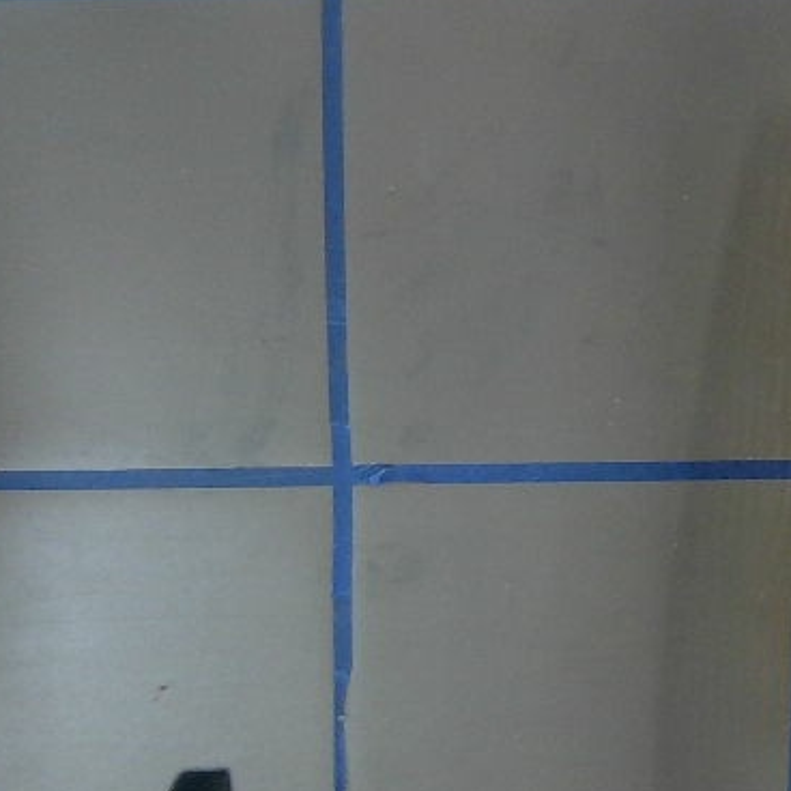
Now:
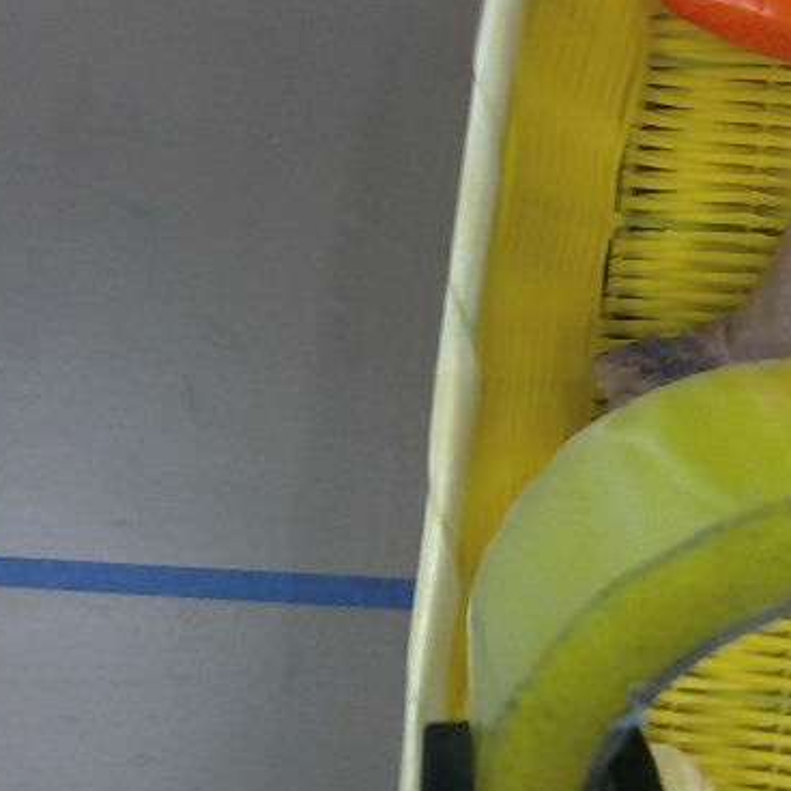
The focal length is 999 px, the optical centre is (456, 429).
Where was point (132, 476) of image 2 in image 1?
[590, 405]
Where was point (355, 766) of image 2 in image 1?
[730, 578]
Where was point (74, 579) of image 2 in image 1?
[551, 473]
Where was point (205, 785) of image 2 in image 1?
[634, 599]
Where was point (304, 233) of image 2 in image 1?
[700, 251]
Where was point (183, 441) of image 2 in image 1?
[623, 382]
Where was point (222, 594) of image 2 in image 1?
[647, 476]
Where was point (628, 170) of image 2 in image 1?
out of view
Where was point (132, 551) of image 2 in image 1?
[589, 453]
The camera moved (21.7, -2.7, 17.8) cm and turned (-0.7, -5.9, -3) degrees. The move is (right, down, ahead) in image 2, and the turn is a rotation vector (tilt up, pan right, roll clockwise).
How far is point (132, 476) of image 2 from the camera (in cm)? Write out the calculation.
In image 1: (590, 405)
Lens distortion: small
Without the rotation = (590, 405) rotated by (0.7, 5.9, 3) degrees = (698, 402)
Disparity in x = 698 - 132 = 566 px
Pixels from centre = 698 - 456 = 242 px
Depth = (focal length * move right - pixels from centre * move ahead) / disparity = (999 * 21.7 - 242 * 17.8) / 566 = (21678.3 - 4307.6) / 566 = 17370.7 / 566 = 30.7 cm
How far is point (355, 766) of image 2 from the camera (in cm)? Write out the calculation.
In image 1: (730, 578)
Lens distortion: small
Without the rotation = (730, 578) rotated by (0.7, 5.9, 3) degrees = (835, 588)
Disparity in x = 835 - 355 = 480 px
Pixels from centre = 835 - 456 = 379 px
Depth = (focal length * move right - pixels from centre * move ahead) / disparity = (999 * 21.7 - 379 * 17.8) / 480 = (21678.3 - 6746.2) / 480 = 14932.1 / 480 = 31.1 cm
